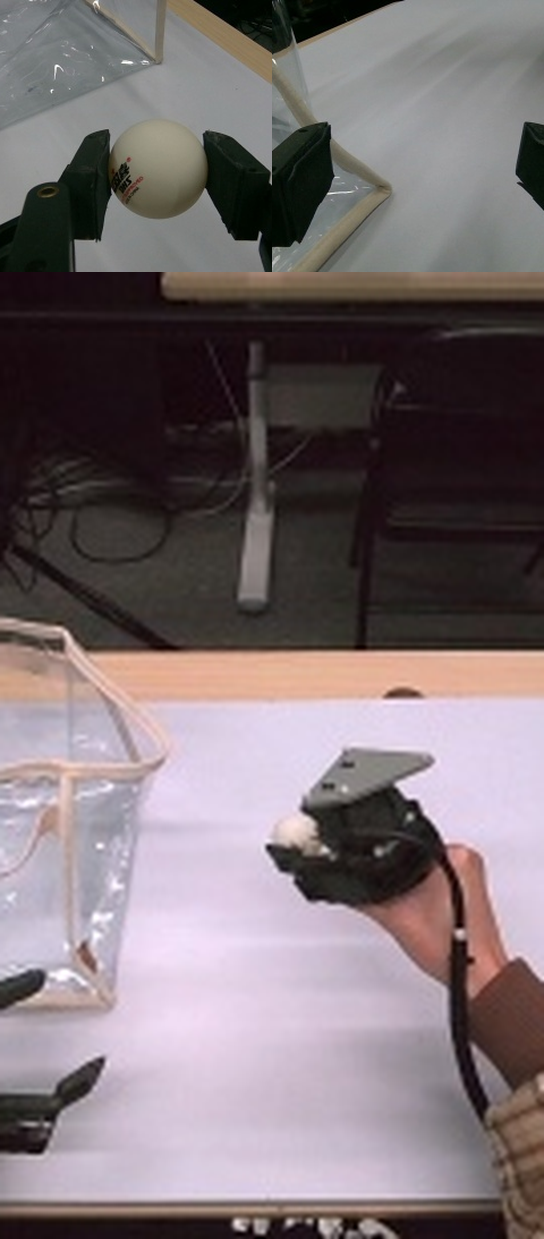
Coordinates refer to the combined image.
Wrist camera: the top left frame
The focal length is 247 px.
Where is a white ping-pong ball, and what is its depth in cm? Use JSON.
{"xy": [158, 168], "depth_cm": 7.3}
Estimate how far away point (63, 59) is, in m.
0.31
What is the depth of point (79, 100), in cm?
27.1
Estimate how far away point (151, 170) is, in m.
0.07
